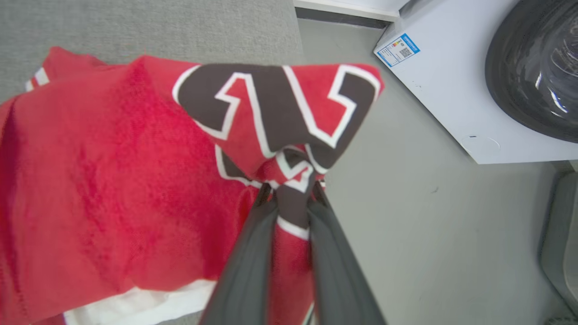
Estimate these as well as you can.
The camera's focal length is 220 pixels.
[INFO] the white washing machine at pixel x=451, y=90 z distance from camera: 72.8 cm
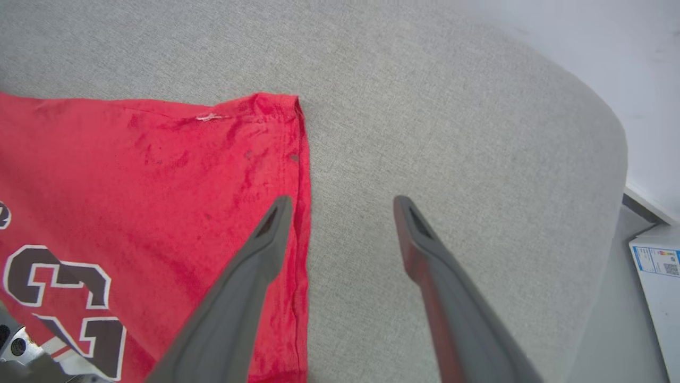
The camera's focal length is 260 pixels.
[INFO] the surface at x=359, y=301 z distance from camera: 22.6 cm
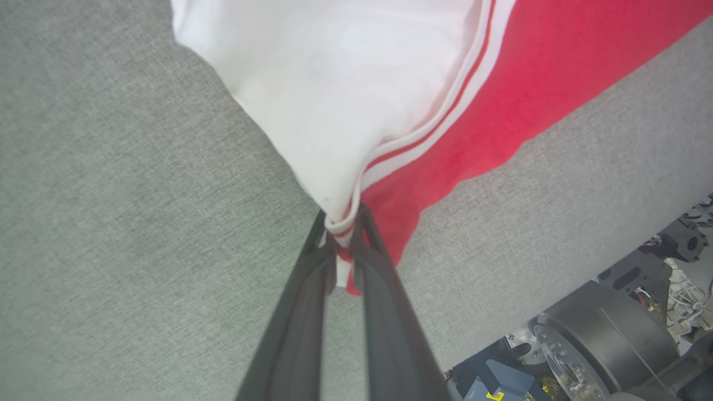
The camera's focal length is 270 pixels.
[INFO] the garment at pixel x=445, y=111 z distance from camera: 12.5 cm
